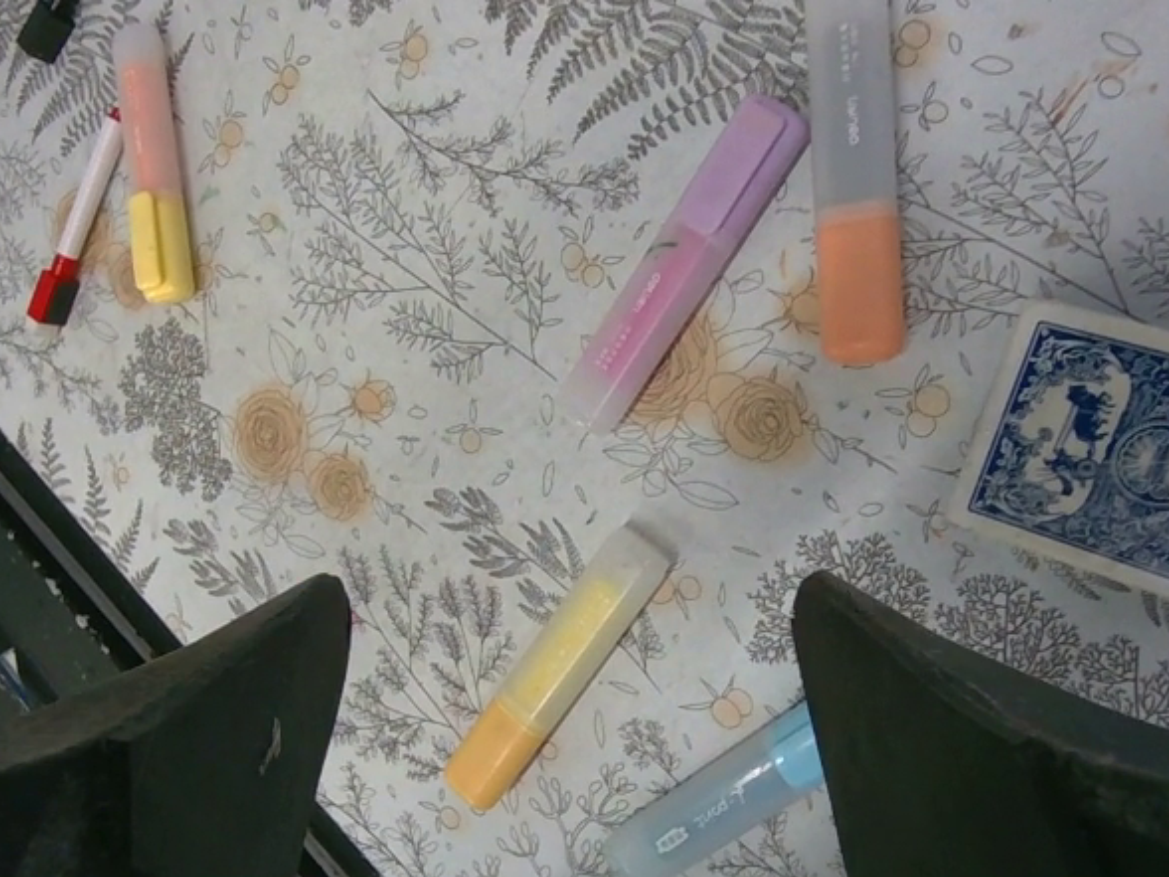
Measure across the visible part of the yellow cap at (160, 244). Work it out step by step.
Physical size ≈ 4.6 cm
Opposite edges: (153, 194), (168, 302)
Size in the image = √((168 - 153)² + (302 - 194)²) = 109 px
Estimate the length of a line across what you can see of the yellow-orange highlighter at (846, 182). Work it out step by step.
Physical size ≈ 2.3 cm
Opposite edges: (814, 184), (895, 180)
Size in the image = √((895 - 814)² + (184 - 180)²) = 81 px
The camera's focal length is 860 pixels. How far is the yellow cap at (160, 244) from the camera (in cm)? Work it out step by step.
Distance = focal length × physical size / size in the image = 860 × 4.6 / 109 = 36.3 cm
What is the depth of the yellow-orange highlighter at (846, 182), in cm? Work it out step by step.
Distance = focal length × physical size / size in the image = 860 × 2.3 / 81 = 24.4 cm
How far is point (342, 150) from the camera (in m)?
0.34
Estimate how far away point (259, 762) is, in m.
0.11
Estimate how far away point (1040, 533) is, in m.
0.23
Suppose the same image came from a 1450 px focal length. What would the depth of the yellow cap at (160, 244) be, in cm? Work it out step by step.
Distance = focal length × physical size / size in the image = 1450 × 4.6 / 109 = 61.2 cm
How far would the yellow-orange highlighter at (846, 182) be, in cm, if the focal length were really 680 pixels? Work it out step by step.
Distance = focal length × physical size / size in the image = 680 × 2.3 / 81 = 19.3 cm
